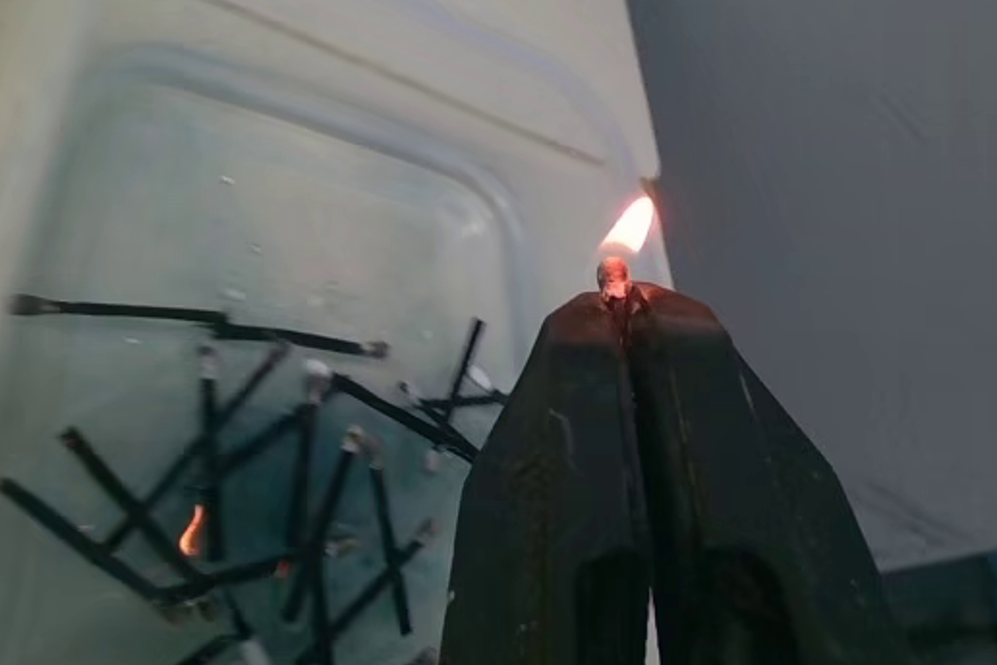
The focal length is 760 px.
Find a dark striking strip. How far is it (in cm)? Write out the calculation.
Position in the image: (41, 513)
Edges: (0, 482), (159, 602)
Span in the image = √((159 − 0)² + (602 − 482)²) = 199 px
True span ≈ 3.3 cm
Depth = focal length × true span ÷ span in the image = 760 × 3.3 ÷ 199 = 12.6 cm
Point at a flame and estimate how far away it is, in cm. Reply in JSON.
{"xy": [188, 542], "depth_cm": 13.8}
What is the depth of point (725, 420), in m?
0.069
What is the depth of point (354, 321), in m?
0.185
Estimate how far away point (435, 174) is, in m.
0.230
